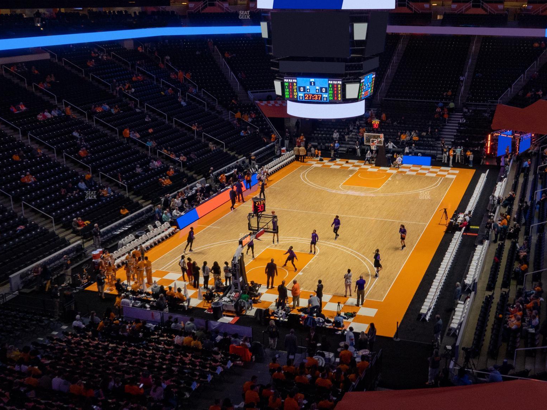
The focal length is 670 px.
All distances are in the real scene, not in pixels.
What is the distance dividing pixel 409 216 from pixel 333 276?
7836mm

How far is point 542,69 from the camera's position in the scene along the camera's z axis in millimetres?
44697

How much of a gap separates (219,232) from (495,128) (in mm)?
18490

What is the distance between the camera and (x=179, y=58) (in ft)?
159

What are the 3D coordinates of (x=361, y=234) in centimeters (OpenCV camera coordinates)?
(379, 127, 2874)

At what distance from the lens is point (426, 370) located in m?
17.8

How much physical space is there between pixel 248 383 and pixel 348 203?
61.8 ft

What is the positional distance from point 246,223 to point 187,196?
11.4 ft

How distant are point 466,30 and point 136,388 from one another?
37363 mm

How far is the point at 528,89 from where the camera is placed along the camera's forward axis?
43196mm

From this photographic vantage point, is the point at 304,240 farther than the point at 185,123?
No

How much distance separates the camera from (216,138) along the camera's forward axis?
40.4 m

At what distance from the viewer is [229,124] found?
42.8 m

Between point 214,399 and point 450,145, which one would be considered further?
point 450,145

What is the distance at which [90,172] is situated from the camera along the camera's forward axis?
1253 inches

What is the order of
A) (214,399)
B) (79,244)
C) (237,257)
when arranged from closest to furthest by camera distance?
(214,399) → (237,257) → (79,244)

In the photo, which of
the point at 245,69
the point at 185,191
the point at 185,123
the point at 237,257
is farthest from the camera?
the point at 245,69

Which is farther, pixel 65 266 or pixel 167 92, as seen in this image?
pixel 167 92

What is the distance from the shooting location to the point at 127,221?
29557 mm

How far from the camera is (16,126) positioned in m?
32.9

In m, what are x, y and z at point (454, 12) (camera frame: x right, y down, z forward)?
(13.38, -14.25, 49.09)

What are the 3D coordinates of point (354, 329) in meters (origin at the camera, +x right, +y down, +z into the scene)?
(2.49, 3.84, 20.63)

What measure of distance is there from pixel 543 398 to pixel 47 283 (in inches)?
725
